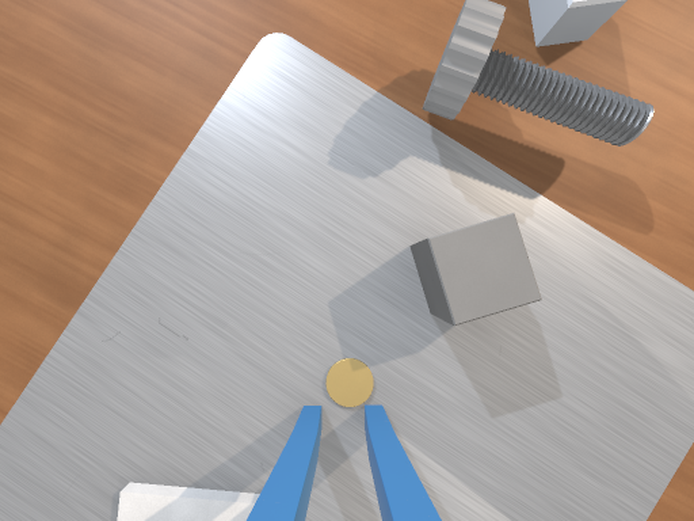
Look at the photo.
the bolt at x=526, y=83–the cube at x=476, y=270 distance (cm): 9.1
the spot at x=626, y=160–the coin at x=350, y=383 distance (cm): 19.7
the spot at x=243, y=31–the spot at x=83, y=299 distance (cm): 17.6
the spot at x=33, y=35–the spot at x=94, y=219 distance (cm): 11.3
